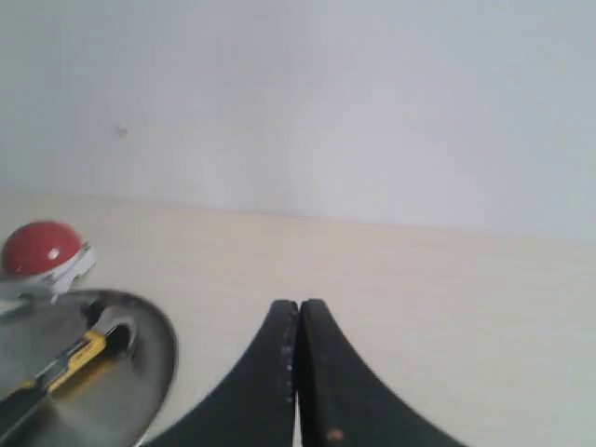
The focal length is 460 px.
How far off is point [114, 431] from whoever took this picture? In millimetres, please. 407 millimetres.
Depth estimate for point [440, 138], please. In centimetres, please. Close to 58.1 centimetres.
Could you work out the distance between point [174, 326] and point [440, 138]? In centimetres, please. Best guess: 39.4 centimetres.
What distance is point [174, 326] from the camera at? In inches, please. 20.7 inches or so.
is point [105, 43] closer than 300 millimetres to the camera No
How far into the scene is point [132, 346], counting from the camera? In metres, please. Estimated at 0.489 metres.
